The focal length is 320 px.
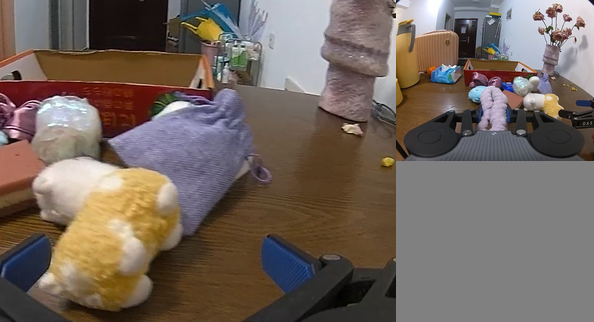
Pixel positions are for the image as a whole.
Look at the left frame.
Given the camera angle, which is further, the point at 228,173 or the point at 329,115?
the point at 329,115

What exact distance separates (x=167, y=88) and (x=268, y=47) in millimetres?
1695

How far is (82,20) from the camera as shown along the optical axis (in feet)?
13.386

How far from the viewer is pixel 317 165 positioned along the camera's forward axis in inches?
14.85

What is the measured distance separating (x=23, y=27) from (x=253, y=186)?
2938 mm

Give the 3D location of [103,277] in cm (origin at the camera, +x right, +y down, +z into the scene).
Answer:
(-4.7, 6.0, 15.4)

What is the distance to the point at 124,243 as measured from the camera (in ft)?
0.536

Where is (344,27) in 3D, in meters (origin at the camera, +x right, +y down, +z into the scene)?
(0.261, -0.228, 0.491)

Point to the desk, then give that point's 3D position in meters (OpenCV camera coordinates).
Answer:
[331,216], at (0.129, 0.052, 0.289)

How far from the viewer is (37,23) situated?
9.036 ft

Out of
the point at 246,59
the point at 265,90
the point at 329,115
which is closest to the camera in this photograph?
the point at 329,115

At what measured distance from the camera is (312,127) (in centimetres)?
49.5

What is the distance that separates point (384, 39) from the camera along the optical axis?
1.549ft

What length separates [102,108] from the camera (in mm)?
359

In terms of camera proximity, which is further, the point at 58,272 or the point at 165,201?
the point at 165,201

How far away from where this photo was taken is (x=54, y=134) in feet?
0.806

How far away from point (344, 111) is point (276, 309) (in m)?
0.559

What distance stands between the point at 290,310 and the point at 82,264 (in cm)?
12.2
